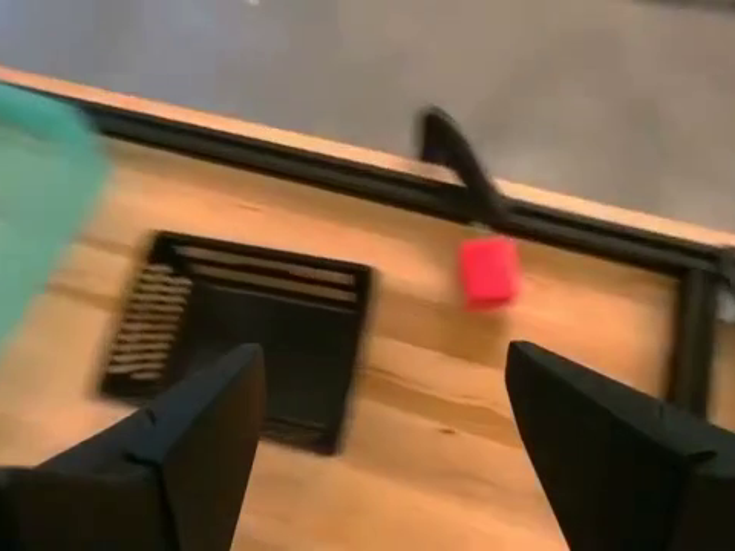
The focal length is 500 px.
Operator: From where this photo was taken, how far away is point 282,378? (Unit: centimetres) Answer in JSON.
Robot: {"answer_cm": 33.3}
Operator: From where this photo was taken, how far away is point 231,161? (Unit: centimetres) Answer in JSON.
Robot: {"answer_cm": 38.9}
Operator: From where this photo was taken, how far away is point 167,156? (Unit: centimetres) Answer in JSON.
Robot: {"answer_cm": 39.6}
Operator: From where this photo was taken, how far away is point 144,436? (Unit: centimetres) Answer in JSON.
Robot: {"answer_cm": 6.4}
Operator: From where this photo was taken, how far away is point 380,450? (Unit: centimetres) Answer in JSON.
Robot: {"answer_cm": 31.3}
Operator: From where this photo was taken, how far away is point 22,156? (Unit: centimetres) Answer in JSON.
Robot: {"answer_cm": 40.7}
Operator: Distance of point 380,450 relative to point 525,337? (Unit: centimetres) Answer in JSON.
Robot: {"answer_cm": 12.0}
